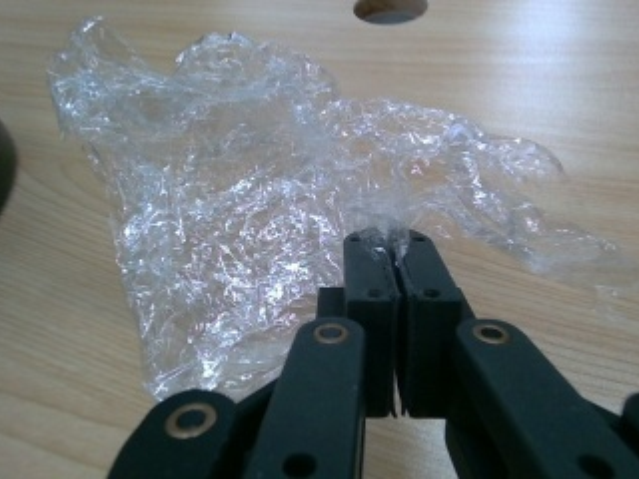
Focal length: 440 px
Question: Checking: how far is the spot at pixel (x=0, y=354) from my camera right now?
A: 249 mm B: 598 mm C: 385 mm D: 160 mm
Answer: D: 160 mm

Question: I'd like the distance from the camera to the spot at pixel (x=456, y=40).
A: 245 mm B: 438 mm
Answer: A: 245 mm

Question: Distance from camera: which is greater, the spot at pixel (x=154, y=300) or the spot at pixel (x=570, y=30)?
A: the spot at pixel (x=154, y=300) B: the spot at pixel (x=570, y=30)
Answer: B: the spot at pixel (x=570, y=30)

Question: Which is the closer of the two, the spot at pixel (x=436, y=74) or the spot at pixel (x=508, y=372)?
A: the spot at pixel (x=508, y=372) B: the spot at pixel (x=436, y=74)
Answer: A: the spot at pixel (x=508, y=372)

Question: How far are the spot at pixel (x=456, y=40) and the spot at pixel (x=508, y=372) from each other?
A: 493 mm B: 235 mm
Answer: B: 235 mm

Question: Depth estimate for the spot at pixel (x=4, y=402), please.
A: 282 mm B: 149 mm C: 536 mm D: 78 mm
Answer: B: 149 mm

